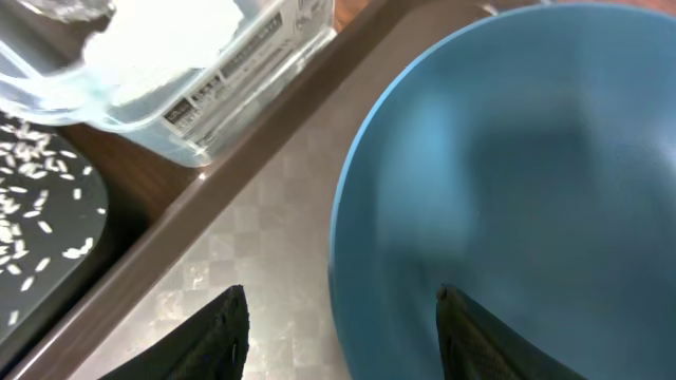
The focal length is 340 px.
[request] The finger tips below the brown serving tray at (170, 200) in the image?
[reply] yes
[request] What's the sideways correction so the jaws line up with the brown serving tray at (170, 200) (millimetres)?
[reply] left by 79 millimetres
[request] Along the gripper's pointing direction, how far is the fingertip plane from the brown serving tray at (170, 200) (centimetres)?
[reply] ~7.5 centimetres
